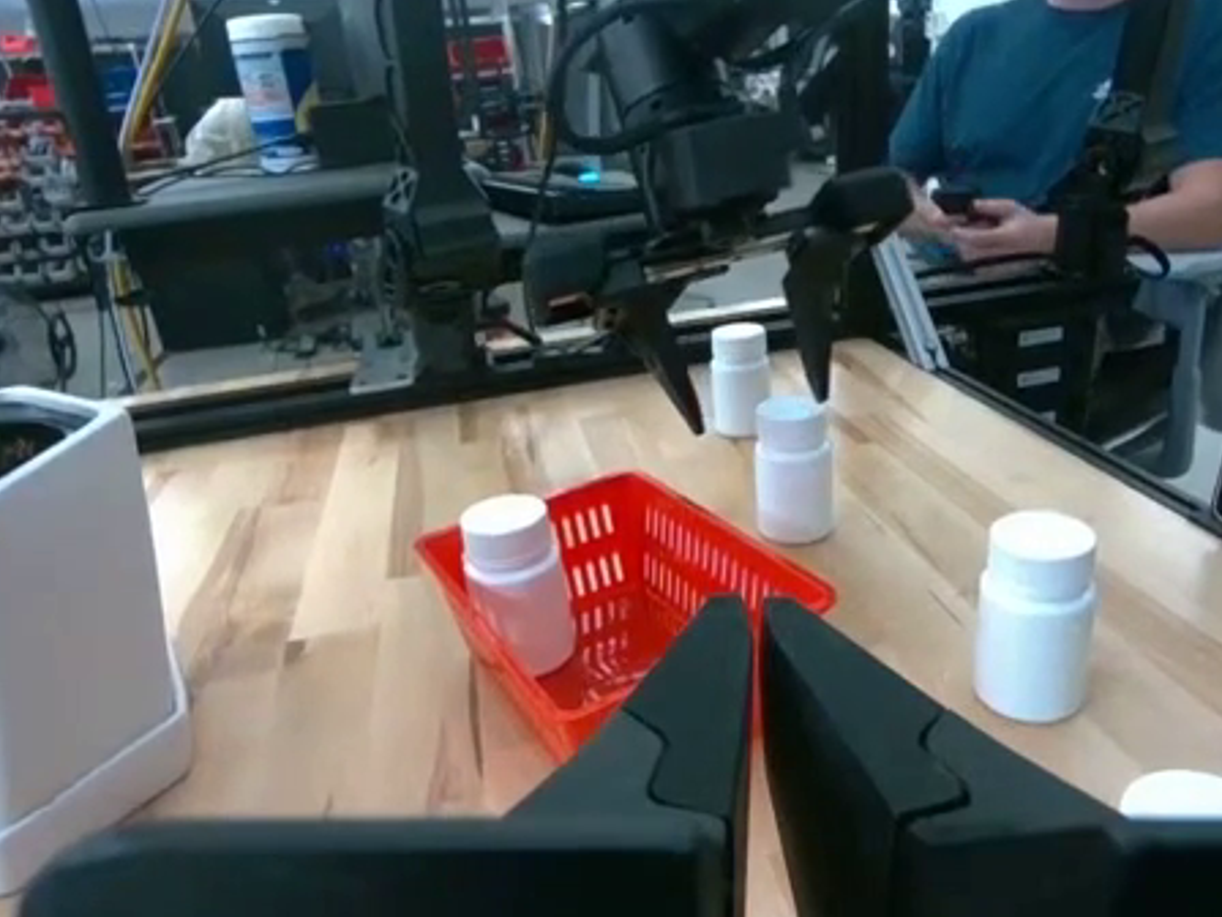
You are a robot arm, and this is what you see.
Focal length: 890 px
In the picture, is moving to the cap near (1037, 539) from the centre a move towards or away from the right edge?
towards
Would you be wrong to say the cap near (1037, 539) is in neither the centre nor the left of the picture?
no
